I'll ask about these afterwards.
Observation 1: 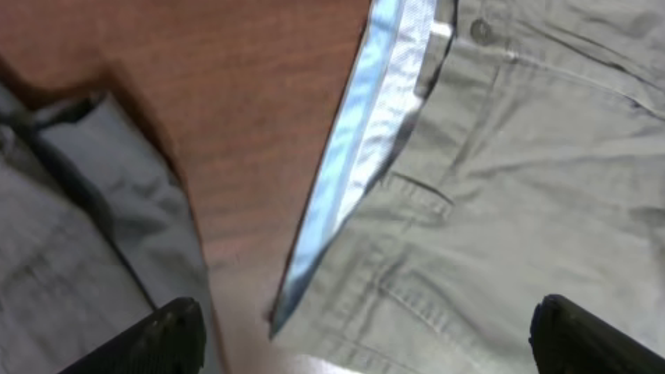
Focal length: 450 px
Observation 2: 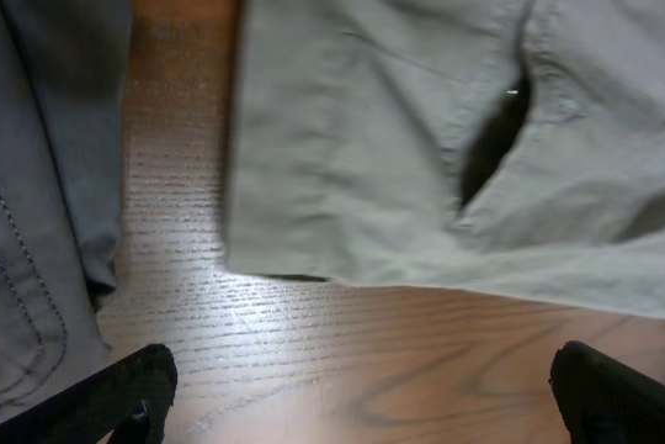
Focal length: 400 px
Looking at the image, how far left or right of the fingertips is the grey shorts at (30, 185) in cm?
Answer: left by 9.8 centimeters
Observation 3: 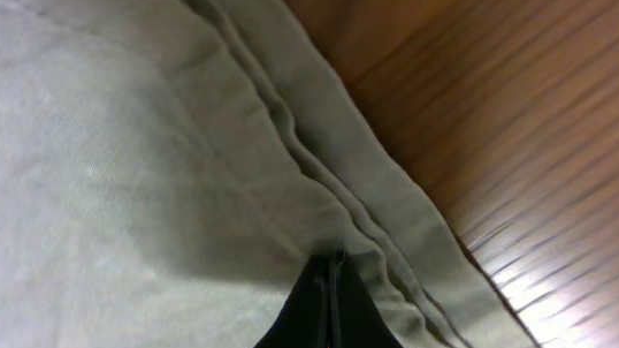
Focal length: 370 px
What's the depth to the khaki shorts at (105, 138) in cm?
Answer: 9.5 centimeters
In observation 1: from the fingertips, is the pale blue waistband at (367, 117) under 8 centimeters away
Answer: no
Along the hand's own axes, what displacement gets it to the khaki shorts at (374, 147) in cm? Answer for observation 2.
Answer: right by 0.5 centimeters, up by 2.0 centimeters and forward by 11.8 centimeters
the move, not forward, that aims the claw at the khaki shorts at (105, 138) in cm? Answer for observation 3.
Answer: left by 5.8 centimeters and up by 3.4 centimeters
